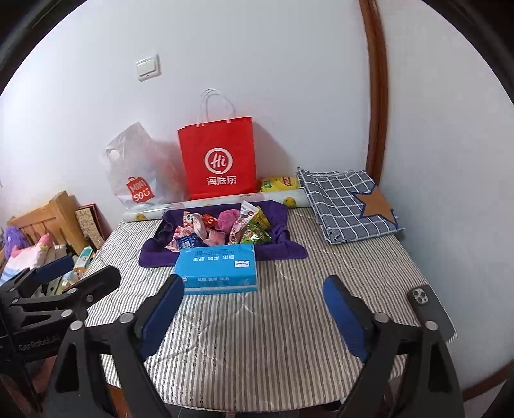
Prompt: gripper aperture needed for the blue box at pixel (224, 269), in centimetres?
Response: 9.2

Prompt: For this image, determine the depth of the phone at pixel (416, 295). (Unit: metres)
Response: 0.280

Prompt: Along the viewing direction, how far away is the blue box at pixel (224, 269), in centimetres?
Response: 34.0

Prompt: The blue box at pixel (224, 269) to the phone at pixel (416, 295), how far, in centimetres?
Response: 39.5

